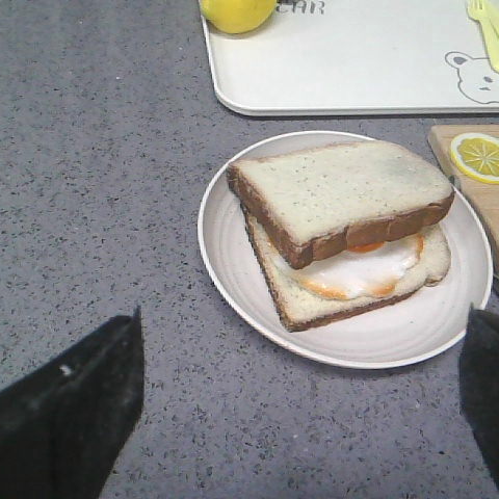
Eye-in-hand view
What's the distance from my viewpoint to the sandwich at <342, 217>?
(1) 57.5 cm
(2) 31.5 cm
2
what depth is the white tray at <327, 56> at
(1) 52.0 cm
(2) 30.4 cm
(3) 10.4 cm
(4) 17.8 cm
1
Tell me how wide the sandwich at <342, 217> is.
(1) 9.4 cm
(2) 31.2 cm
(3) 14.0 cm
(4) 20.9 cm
3
